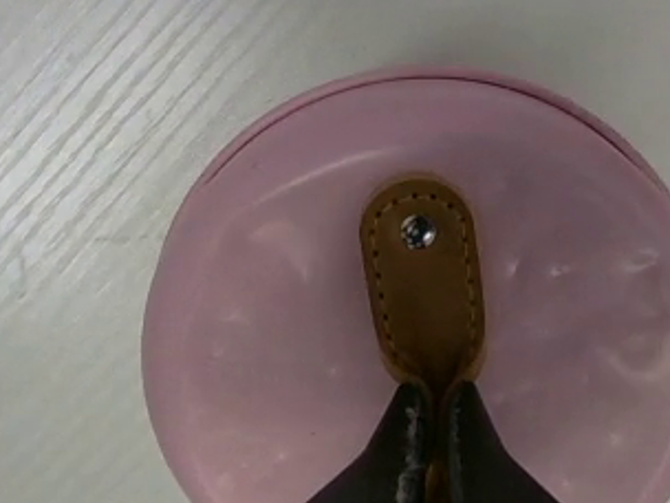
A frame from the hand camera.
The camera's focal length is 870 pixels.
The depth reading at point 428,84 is 14.3 centimetres.
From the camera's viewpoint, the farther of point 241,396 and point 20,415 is point 20,415.
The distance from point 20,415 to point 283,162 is 14.6 centimetres.
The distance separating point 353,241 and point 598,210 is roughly 4.2 centimetres.
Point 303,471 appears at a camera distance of 16.2 centimetres.
